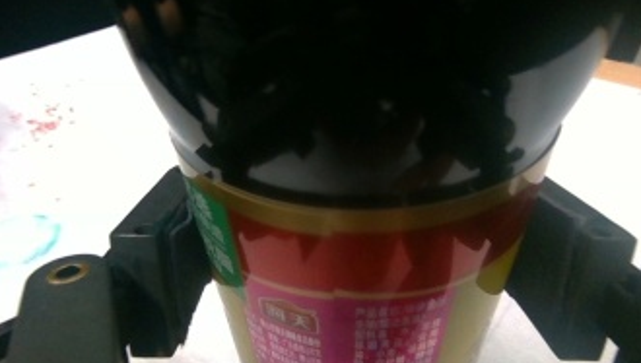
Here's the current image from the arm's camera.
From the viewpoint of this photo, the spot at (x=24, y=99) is 0.35 meters away.
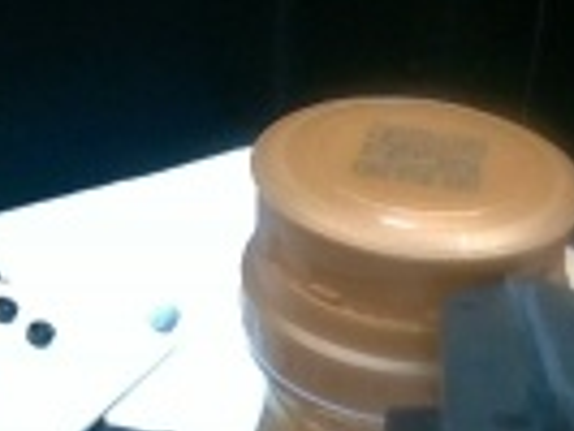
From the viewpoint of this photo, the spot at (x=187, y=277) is 0.49 meters away.
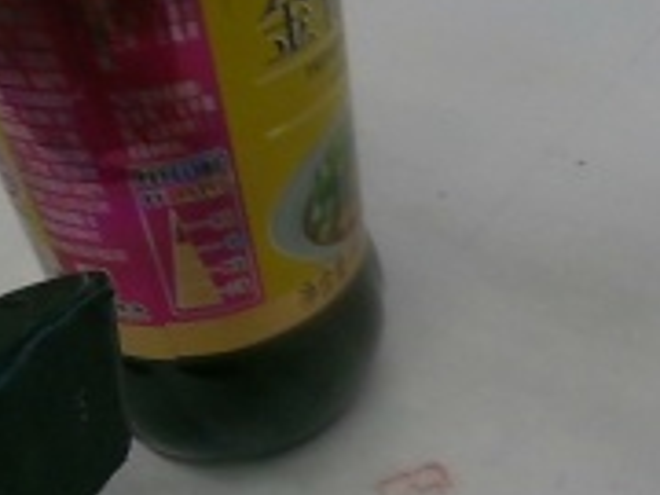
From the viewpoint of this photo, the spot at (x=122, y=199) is 0.12 meters away.
